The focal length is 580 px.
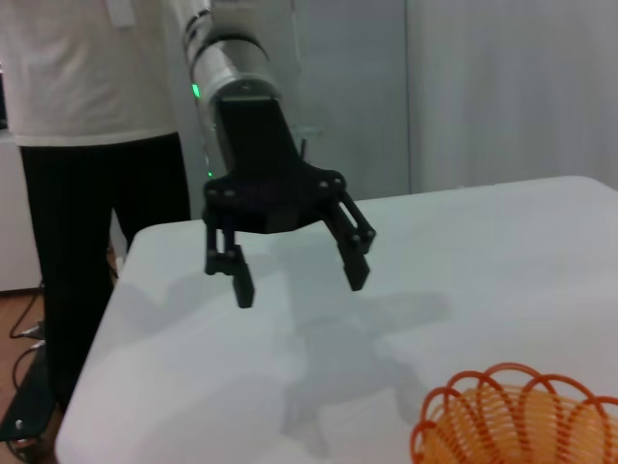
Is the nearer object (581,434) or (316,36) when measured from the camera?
(581,434)

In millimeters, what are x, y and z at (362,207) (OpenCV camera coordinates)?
(59, -33, 737)

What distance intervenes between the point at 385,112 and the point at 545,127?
29.02 inches

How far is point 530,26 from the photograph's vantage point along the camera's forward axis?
98.0 centimetres

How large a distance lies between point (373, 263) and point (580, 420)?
0.305m

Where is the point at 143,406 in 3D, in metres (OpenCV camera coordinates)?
(-0.122, 0.123, 0.418)

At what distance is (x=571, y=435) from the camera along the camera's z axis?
1.022 feet

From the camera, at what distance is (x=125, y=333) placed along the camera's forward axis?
19.86 inches

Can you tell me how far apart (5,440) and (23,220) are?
29.71 inches

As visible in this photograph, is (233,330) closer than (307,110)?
Yes

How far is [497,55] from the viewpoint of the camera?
1.110 m

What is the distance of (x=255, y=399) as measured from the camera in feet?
1.370

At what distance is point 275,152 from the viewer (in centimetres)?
35.3

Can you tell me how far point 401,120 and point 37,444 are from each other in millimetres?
1208

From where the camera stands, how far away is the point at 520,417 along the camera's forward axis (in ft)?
1.050

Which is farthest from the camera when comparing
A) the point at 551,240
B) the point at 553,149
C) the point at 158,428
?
the point at 553,149

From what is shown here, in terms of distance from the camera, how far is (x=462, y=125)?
133.5cm
